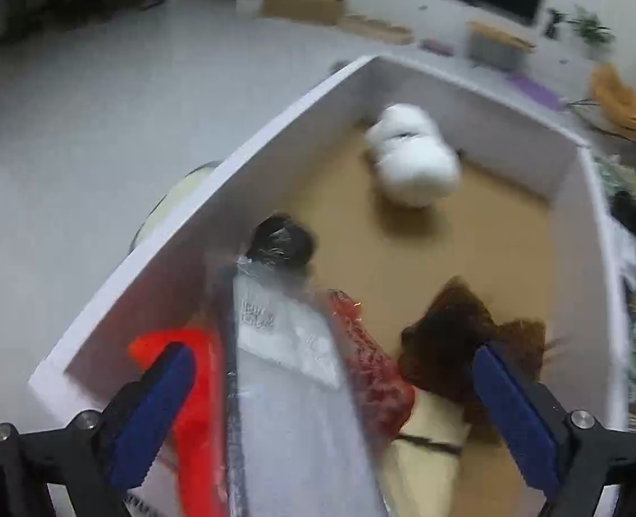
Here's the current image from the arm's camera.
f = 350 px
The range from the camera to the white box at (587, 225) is 0.27 m.
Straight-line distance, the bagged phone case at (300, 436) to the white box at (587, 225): 0.33 m.
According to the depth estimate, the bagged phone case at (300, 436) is 0.13 m from the camera.
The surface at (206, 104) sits 1.45 m from the camera.
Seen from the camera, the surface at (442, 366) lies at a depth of 0.21 m.
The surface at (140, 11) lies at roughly 2.55 m from the camera.
